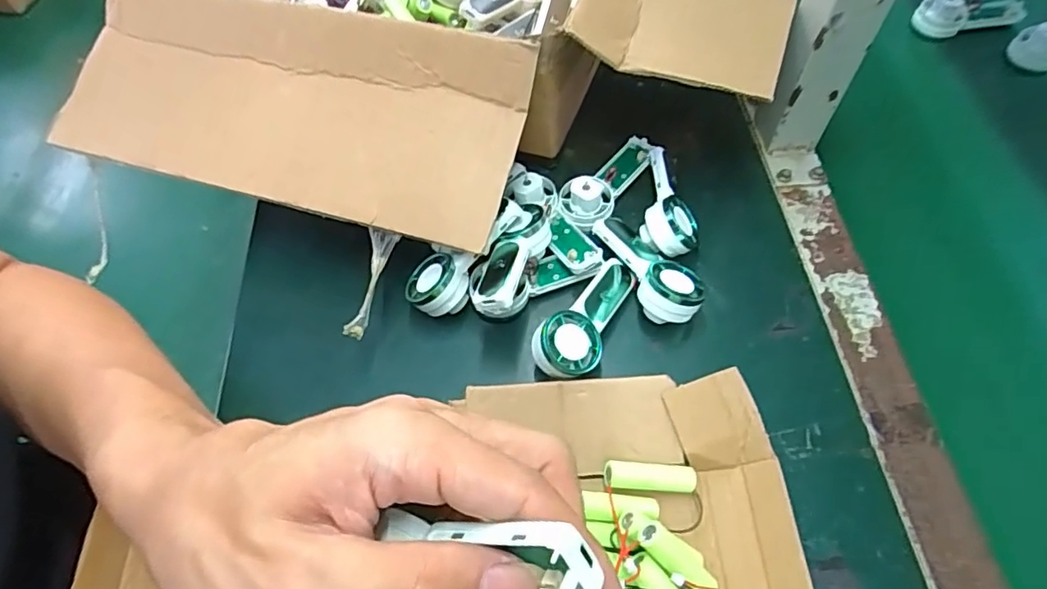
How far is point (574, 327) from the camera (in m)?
0.359
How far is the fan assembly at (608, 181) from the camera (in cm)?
42.9
